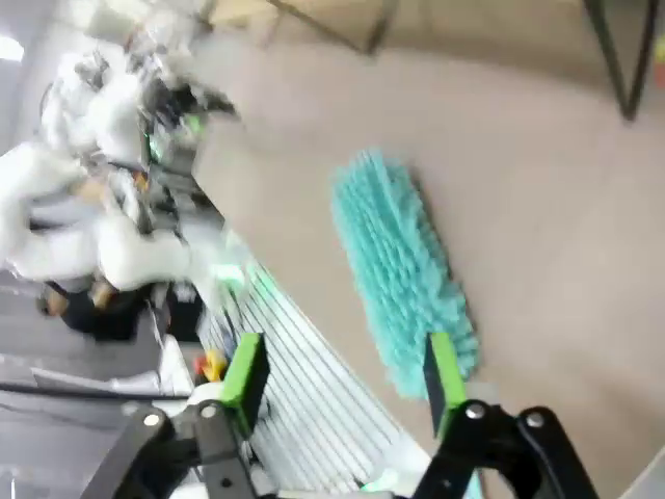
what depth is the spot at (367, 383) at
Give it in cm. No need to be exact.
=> Maybe 46 centimetres.
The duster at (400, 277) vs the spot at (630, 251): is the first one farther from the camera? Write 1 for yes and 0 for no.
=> 1
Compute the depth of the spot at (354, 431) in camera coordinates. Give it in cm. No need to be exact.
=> Roughly 64 centimetres from the viewpoint.
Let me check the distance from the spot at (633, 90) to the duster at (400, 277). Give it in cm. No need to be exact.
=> Around 31 centimetres.
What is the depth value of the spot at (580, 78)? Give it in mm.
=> Maybe 285 millimetres.
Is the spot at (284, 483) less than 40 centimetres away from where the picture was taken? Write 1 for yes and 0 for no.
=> 0
